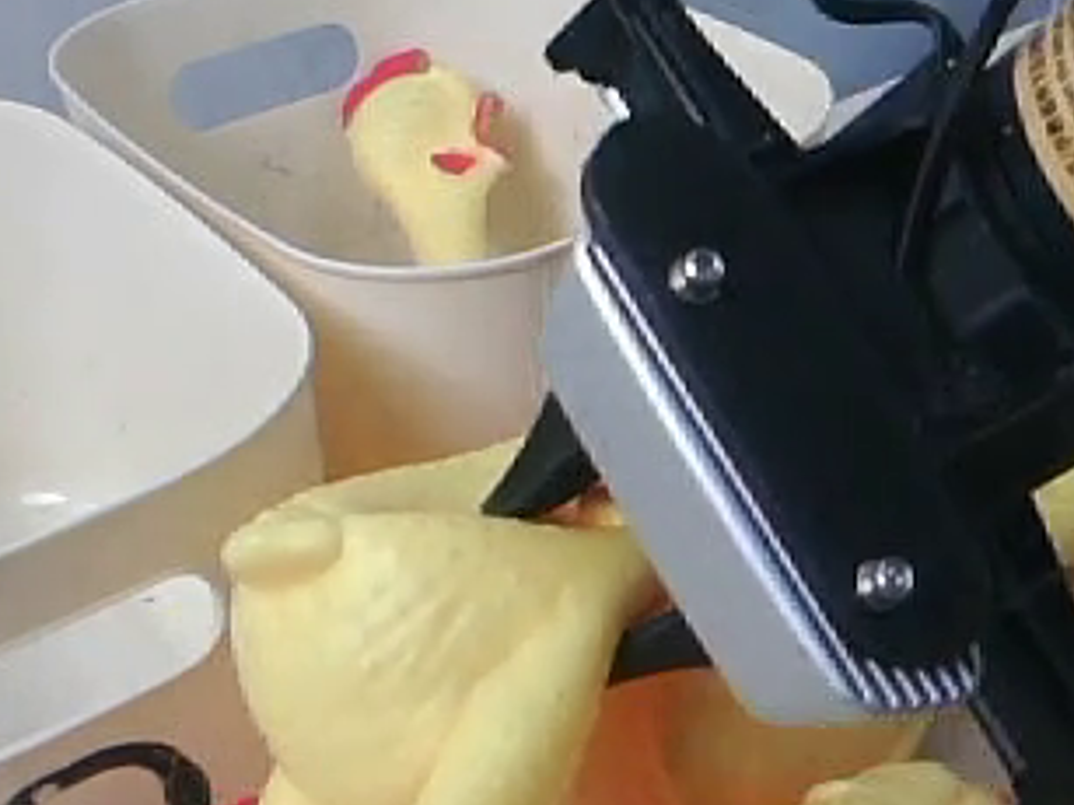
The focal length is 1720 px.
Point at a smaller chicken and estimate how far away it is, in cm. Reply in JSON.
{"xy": [414, 120], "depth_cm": 61.1}
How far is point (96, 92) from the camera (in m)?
0.584
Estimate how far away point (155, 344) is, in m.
0.526
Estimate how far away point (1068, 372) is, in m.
0.243
